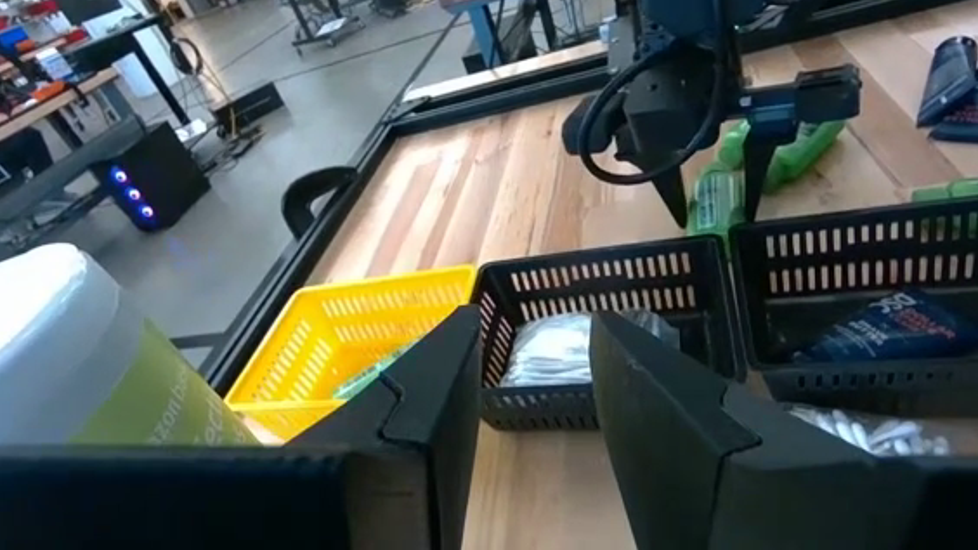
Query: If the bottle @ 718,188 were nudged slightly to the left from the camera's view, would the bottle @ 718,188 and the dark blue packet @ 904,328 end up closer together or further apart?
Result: further apart
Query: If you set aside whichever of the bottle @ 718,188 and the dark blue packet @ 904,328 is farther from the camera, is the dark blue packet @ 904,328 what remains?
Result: yes
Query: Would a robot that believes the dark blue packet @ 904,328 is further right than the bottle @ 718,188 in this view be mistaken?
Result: no
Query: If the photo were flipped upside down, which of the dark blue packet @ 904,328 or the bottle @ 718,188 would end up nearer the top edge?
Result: the dark blue packet
